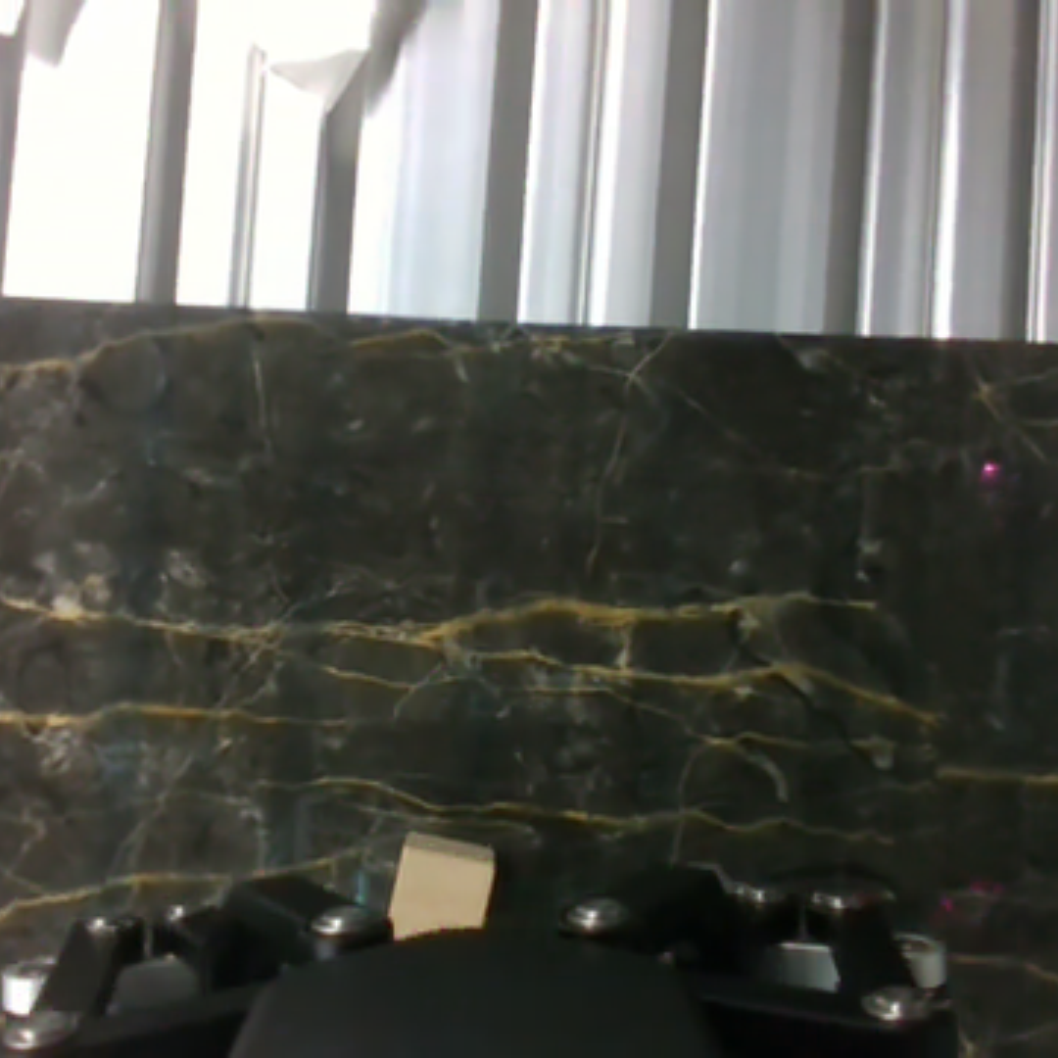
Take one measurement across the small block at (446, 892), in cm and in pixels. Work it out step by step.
Physical span ≈ 2.0 cm
Opposite edges: (396, 883), (488, 901)
Apparent span = √((488 − 396)² + (901 − 883)²) = 94 px
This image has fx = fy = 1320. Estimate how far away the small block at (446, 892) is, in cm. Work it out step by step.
Depth = focal length × physical span ÷ apparent span = 1320 × 2.0 ÷ 94 = 28.1 cm
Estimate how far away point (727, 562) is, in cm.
29.6
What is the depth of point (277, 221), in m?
0.31
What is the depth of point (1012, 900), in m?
0.29
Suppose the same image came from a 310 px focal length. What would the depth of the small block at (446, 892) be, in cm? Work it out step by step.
Depth = focal length × physical span ÷ apparent span = 310 × 2.0 ÷ 94 = 6.6 cm
